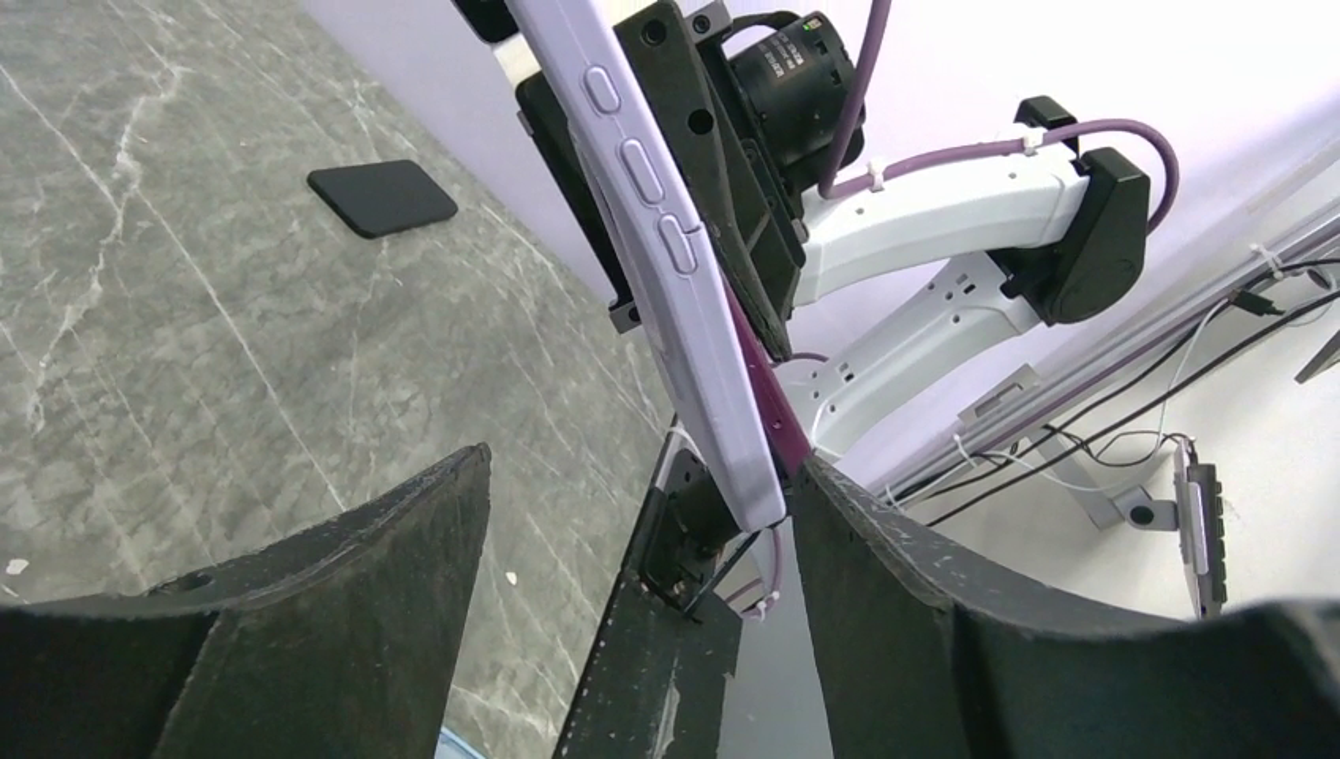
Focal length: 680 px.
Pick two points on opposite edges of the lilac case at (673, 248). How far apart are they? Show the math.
Physical span ≈ 1.7 cm
Opposite edges: (625, 268), (707, 234)
Apparent span = sqrt((707 - 625)^2 + (268 - 234)^2) = 89 px
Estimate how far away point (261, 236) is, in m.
0.477
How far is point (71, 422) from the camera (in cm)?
31.5
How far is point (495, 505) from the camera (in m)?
0.478
